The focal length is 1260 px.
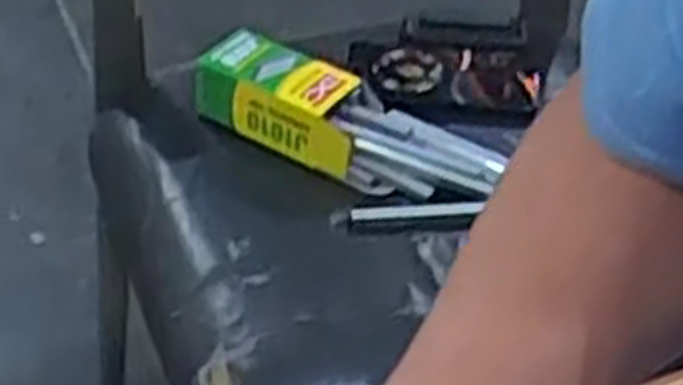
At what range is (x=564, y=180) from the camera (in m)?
0.452

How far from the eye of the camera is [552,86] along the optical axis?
1.070 meters

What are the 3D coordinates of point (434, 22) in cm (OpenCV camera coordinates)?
(8.0, -14.8, 112.0)

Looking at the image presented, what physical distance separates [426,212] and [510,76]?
183mm

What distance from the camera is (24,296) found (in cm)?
155.6

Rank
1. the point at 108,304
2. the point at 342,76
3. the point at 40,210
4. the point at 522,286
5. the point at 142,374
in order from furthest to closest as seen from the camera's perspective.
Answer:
the point at 40,210 → the point at 142,374 → the point at 108,304 → the point at 342,76 → the point at 522,286

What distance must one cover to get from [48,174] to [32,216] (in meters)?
0.163

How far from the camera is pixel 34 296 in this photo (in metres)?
1.561

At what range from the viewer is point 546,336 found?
0.424 metres

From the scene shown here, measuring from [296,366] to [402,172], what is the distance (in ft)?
0.660

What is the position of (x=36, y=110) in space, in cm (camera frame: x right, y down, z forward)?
(-45.2, -12.2, 185.4)

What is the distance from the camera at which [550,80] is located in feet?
3.511

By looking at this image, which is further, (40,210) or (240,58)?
(40,210)

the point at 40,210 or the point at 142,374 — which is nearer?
the point at 142,374

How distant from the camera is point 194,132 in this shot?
41.10 inches

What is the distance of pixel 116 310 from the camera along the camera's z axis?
3.903 ft

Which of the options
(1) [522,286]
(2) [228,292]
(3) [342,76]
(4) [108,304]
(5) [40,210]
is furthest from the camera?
(5) [40,210]

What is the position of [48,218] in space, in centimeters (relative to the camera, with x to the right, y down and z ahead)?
(-37.9, 3.3, 161.0)

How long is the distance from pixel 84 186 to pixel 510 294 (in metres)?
1.272

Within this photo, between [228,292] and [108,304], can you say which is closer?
[228,292]

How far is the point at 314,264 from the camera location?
891mm

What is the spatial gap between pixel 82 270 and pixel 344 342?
81.8 centimetres

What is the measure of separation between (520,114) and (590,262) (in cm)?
61.1
